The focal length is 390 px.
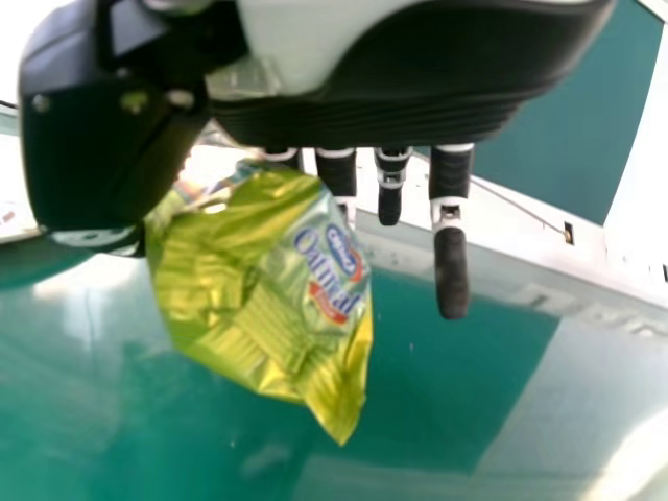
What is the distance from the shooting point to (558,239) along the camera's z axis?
2.116ft

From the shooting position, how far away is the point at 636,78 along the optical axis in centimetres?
62.6

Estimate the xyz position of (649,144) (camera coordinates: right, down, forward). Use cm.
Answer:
(60.2, -20.4, 67.2)

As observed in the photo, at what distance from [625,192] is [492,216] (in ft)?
1.157

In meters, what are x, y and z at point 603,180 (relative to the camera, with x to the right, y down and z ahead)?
(0.484, -0.124, 0.691)

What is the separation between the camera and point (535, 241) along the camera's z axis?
625mm

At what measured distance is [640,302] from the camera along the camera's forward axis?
1.992 feet

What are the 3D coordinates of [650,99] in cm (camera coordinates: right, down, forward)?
(59.3, -29.3, 64.0)

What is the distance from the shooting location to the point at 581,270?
24.92 inches

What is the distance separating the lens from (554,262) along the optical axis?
24.43 inches

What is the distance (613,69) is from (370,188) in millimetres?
542

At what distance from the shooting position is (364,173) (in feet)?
1.805

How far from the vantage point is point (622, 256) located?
68.8 centimetres

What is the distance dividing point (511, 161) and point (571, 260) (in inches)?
8.08

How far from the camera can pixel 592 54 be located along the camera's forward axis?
60.8 centimetres
